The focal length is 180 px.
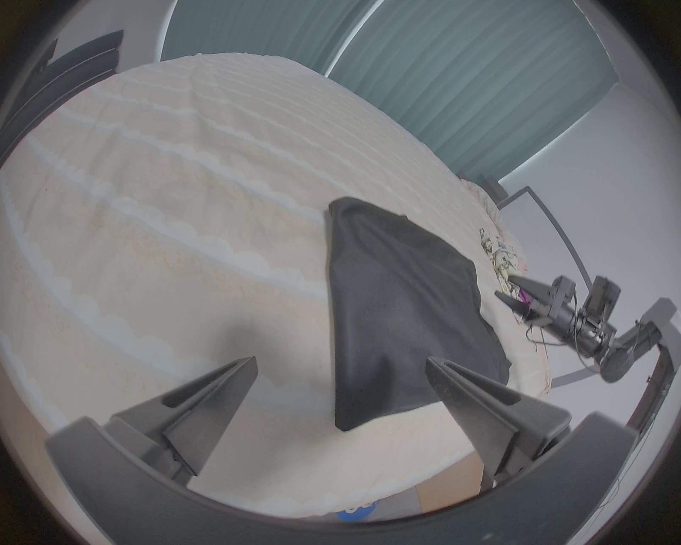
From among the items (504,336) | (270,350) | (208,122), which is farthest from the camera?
(504,336)

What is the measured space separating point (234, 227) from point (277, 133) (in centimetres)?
17.8

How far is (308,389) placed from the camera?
10.0cm

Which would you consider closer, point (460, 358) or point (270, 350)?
point (270, 350)

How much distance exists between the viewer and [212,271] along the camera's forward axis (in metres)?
0.103

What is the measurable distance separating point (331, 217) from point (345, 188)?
79mm

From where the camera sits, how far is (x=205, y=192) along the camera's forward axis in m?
0.122

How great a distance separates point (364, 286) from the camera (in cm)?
14.3

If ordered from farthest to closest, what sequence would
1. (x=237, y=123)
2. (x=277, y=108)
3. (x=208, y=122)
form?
(x=277, y=108) > (x=237, y=123) > (x=208, y=122)

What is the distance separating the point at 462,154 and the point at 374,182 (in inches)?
66.08

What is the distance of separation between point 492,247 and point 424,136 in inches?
48.36

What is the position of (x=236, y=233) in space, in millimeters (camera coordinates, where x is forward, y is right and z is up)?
(124, -76, 29)

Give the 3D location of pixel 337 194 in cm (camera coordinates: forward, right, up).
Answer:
(21.0, -0.3, 9.3)

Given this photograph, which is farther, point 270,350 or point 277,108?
point 277,108

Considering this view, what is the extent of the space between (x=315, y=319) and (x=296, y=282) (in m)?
0.030

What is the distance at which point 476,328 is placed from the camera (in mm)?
211

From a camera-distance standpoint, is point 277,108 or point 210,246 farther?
point 277,108

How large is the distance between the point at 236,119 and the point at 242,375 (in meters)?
0.289

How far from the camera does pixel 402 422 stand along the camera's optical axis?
11.6 cm

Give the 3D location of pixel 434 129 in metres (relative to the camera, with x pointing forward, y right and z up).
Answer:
(1.127, 0.750, 1.135)

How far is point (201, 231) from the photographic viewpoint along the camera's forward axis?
109mm

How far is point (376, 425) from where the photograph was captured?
0.349 feet

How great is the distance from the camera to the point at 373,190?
0.264 meters
